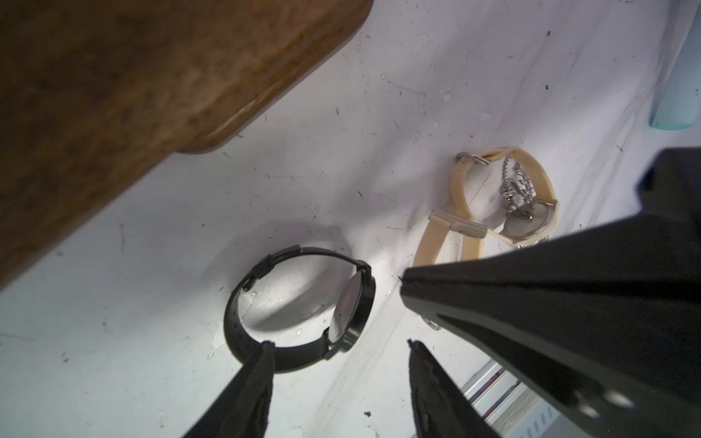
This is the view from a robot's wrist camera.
The watch at x=298, y=359: nearer than 100 mm to the end effector's fingertips?
Answer:
Yes.
